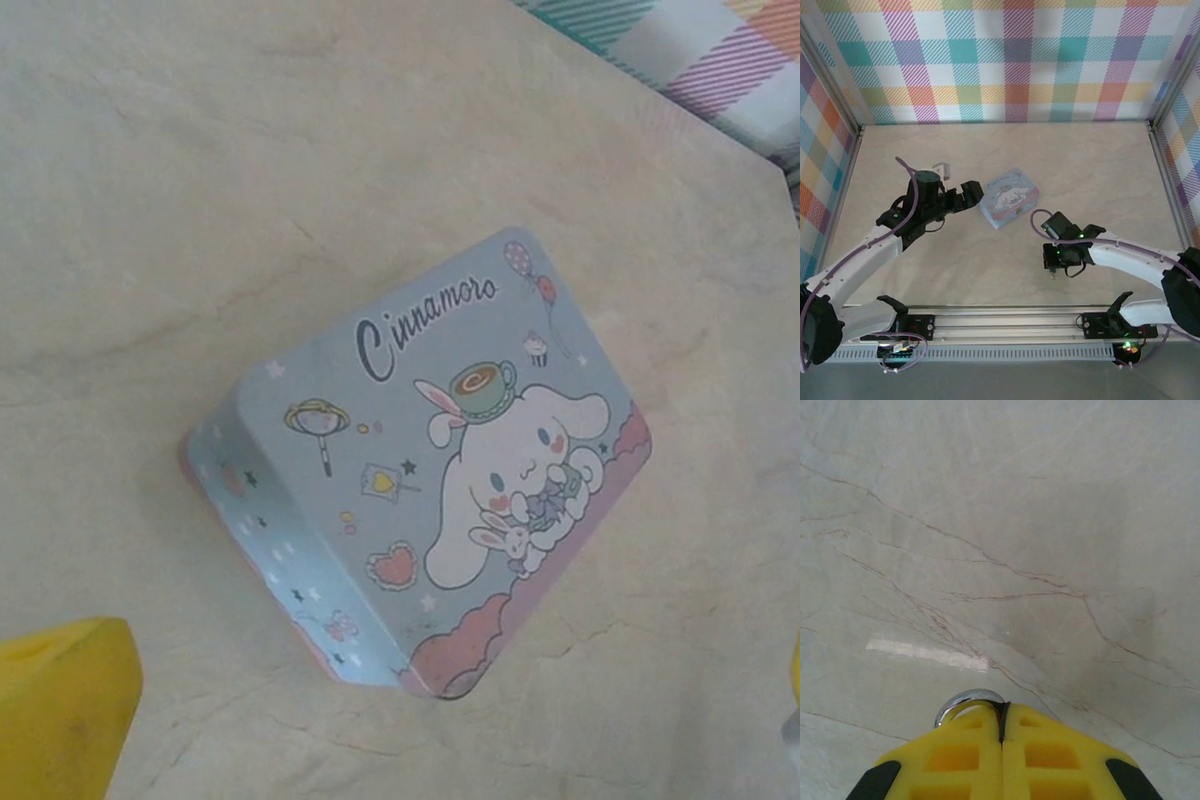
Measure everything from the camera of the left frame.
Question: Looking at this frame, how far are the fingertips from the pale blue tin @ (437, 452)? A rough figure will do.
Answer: Something like 6 in.

